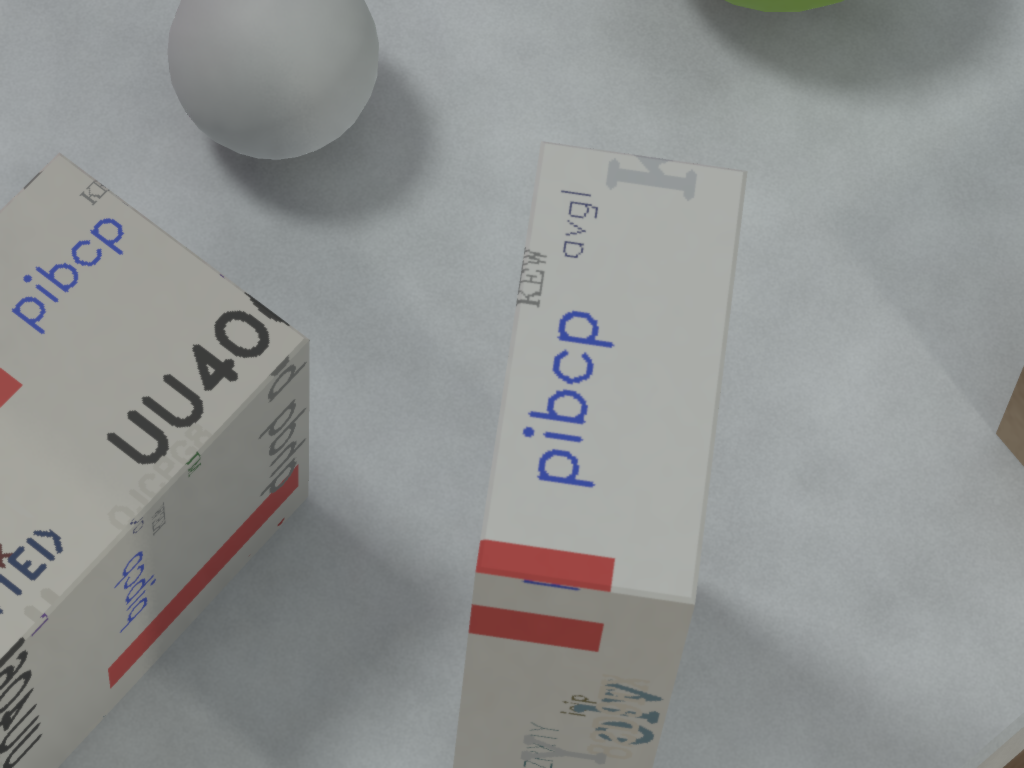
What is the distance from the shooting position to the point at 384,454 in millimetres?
780

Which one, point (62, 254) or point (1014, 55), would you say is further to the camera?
point (1014, 55)

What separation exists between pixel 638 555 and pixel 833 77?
0.892 feet

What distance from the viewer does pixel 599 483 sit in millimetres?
589

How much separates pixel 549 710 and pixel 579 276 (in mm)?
82

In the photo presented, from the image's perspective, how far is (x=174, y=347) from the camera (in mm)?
703

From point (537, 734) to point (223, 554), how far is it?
12.6 cm

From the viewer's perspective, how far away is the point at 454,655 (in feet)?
2.493

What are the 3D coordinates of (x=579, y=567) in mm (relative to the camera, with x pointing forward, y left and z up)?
(582, -11, -30)

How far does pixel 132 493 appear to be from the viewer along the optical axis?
27.09 inches

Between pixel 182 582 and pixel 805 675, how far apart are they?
0.137 meters

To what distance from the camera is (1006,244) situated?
31.99 inches

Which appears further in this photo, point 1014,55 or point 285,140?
point 1014,55

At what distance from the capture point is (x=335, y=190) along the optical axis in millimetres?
809

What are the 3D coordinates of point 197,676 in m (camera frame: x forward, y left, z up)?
(0.754, 0.067, -0.063)

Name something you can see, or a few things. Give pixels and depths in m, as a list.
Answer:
- ball (273,71): 0.773 m

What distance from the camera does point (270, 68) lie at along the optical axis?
773 millimetres

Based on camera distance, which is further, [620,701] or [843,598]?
[843,598]
